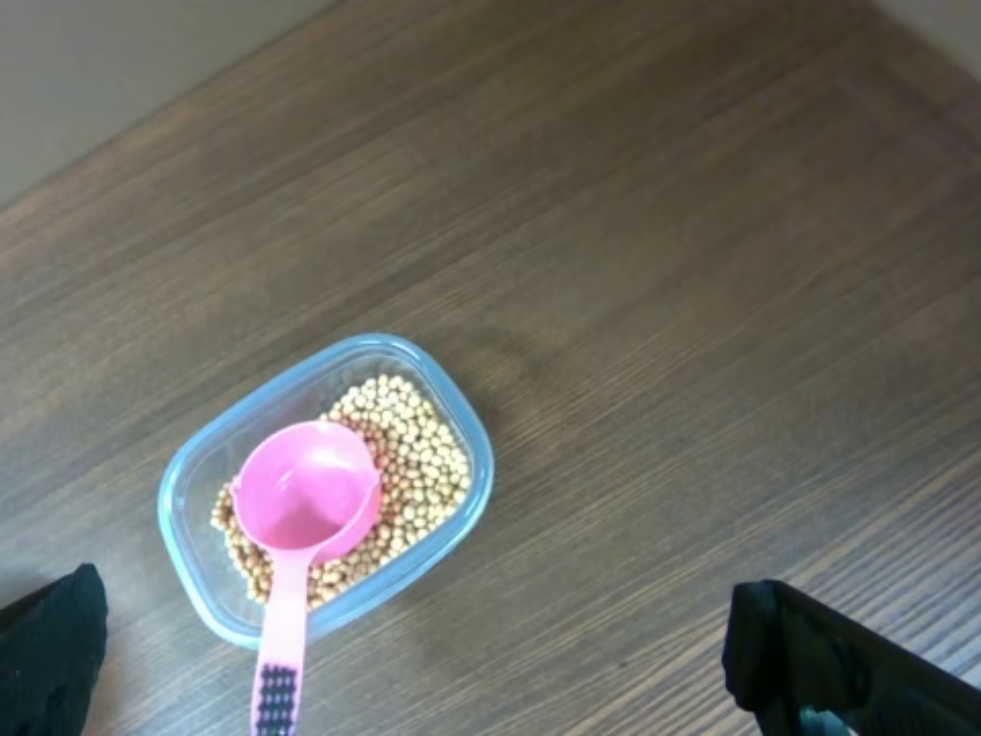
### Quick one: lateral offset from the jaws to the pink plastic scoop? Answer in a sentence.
The left/right gap between the gripper fingers and the pink plastic scoop measures 6.6cm left.

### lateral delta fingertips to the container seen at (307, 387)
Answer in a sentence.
To line the gripper up with the container seen at (307, 387), it needs to move 6.4cm left.

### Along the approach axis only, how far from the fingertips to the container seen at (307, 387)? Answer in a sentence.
The fingertips would draw level with the container seen at (307, 387) after a forward move of 23.8cm.

